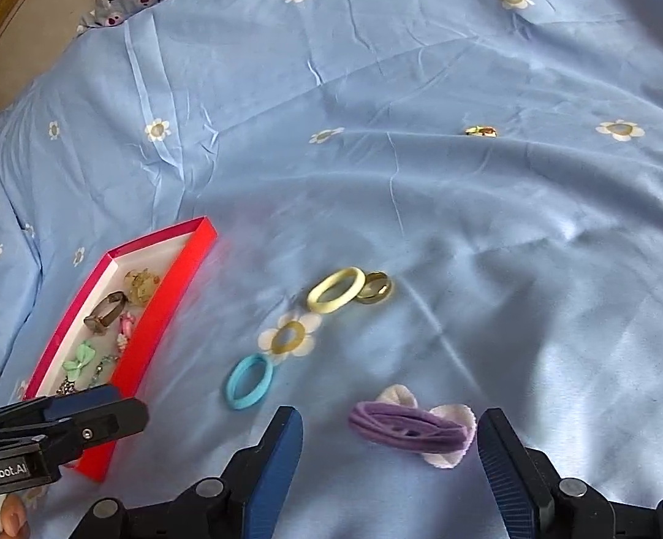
quick check: the spot at pixel [387, 67] or the red tray at pixel [177, 295] closer to cam?
=> red tray at pixel [177, 295]
At what distance from the camera does the spot at pixel [458, 328] appear? Give it in centimetres. Digits only.
=> 17.8
How far is the red tray at pixel [177, 295] away from the spot at pixel [458, 328]? Give it in centimetres. Digits only.
=> 26.6
Is the spot at pixel [460, 174] nearer to the point the photo was taken from than the spot at pixel [135, 487]? (Y/N)
=> N
